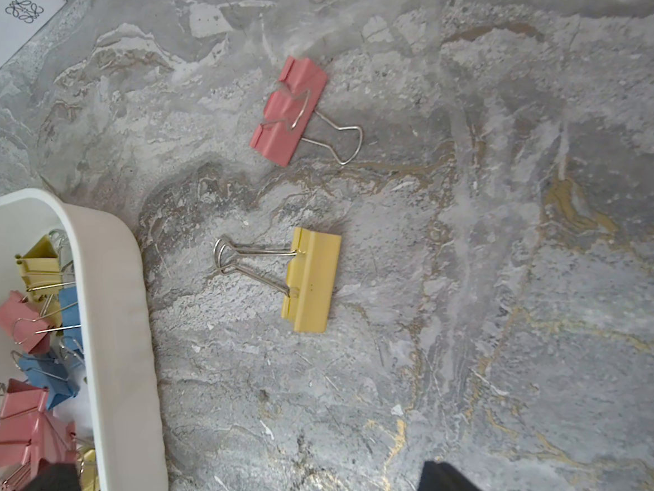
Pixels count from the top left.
1. Say the depth of the spot at pixel (71, 277). In m, please. Leave out the unit.
0.255
2. Estimate depth: the spot at pixel (542, 413). In m, please. Leave out the unit.
0.192
3. Quick sanity check: the spot at pixel (99, 446) more than 0.1 metres out from the camera?
yep
4. Find the depth of the spot at pixel (453, 296). In m, please. Leave out the unit.
0.202
5. camera to the spot at pixel (513, 56) distance pls
In m, please. Leave out the unit.
0.197
6. Camera-to-spot at pixel (188, 217) range? In m, please. Leave out the unit.
0.247
7. Tell me the distance from the viewpoint to the spot at pixel (605, 180). In m, please. Leave out the unit.
0.187
